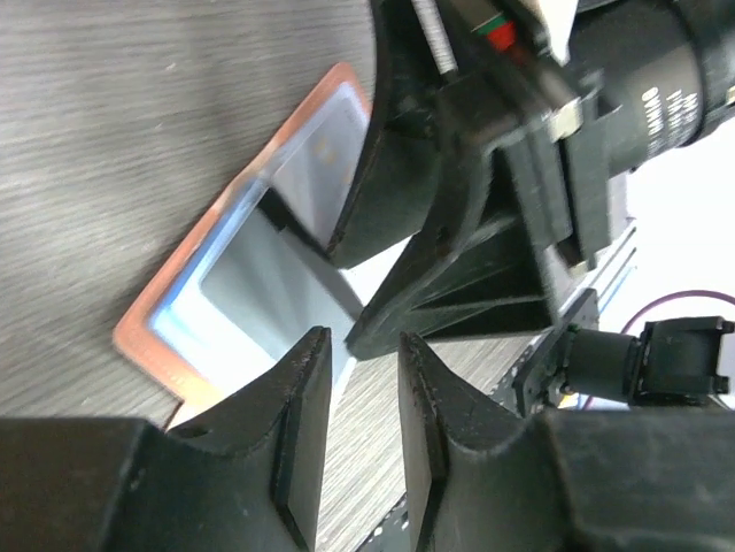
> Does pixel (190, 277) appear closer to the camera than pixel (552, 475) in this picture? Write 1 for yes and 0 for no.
0
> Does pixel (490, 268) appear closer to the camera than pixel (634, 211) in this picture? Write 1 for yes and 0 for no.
1
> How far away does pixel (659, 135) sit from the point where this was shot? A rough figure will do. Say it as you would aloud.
Fourteen centimetres.
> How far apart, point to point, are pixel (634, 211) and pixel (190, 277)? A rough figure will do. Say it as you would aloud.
Sixty-seven centimetres.
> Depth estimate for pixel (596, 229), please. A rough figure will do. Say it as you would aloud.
Fifteen centimetres.
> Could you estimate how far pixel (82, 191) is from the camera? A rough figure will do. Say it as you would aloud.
Fifteen centimetres.
